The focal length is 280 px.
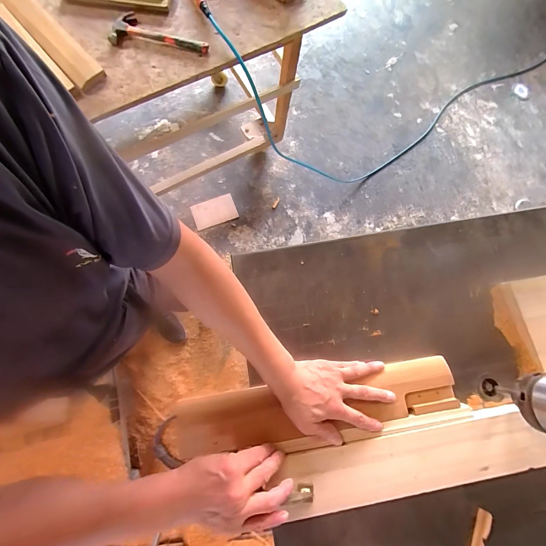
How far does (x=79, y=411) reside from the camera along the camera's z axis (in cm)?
107.9

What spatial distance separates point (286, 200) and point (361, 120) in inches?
27.15

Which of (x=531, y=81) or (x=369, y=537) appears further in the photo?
(x=531, y=81)

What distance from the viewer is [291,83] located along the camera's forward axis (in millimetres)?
1048

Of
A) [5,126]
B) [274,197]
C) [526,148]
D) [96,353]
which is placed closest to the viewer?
[5,126]

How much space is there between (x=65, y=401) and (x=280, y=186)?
136.7cm

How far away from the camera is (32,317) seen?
260mm

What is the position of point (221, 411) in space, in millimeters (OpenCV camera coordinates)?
(-83, 216, 454)

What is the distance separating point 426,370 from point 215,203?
1.294 meters

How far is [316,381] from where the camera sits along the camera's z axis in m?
0.446

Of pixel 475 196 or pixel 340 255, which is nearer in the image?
pixel 340 255

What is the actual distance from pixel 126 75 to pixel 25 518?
96.6 cm

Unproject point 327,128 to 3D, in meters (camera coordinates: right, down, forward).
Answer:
(0.322, -0.873, 1.662)

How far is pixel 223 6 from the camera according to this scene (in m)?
0.819

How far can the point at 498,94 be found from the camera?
1.760 meters

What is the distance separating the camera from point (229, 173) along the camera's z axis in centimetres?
159.2

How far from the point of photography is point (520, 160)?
5.640 feet

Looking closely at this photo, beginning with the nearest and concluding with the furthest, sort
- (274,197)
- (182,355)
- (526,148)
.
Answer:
(182,355), (274,197), (526,148)

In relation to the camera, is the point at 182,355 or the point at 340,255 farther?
the point at 182,355

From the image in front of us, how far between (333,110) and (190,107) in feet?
2.967

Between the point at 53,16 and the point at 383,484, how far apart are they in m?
1.380

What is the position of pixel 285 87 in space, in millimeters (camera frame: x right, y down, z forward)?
(44, -706, 1033)

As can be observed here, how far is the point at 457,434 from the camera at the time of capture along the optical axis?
1.554ft
